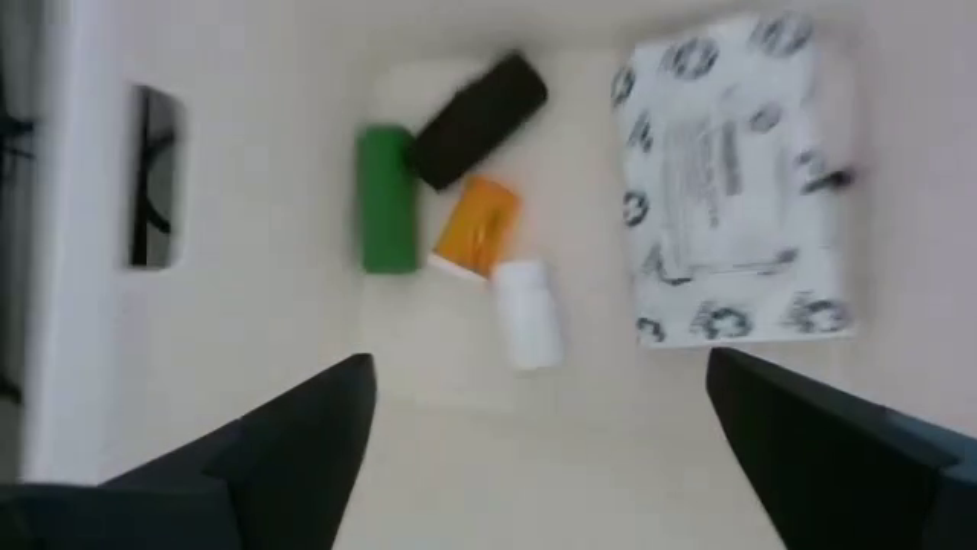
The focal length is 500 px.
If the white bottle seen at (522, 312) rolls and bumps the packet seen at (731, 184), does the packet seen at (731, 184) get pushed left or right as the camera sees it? right
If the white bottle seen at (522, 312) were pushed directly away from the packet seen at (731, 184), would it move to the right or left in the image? left
